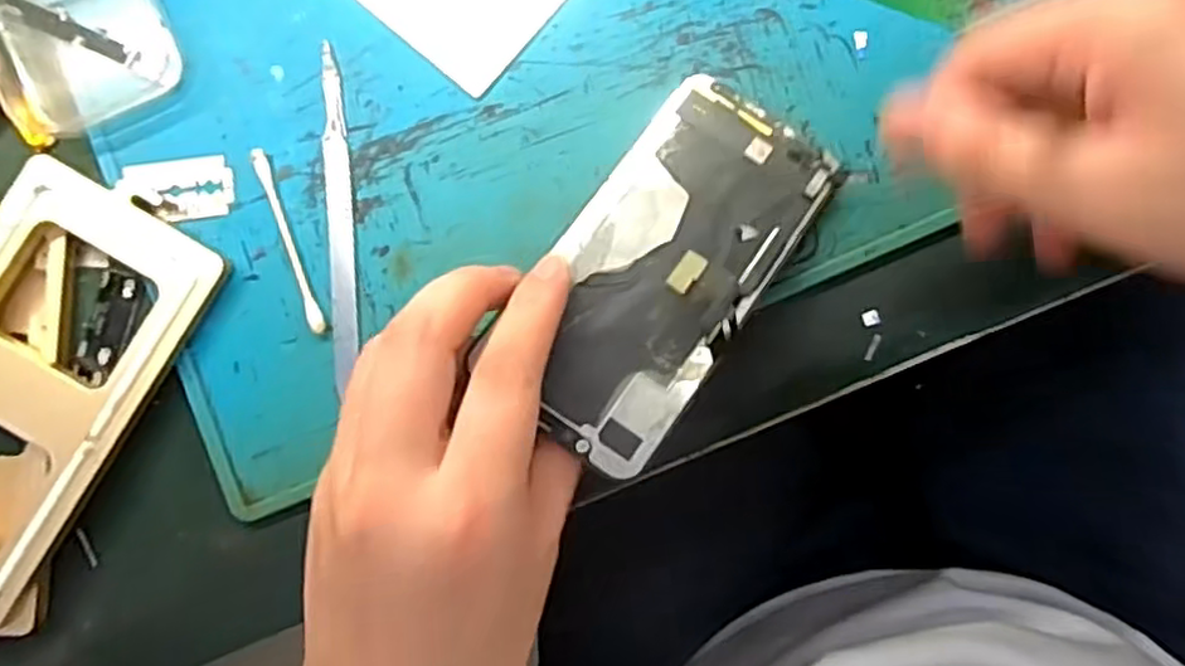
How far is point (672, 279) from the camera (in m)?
0.271
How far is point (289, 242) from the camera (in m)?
0.298
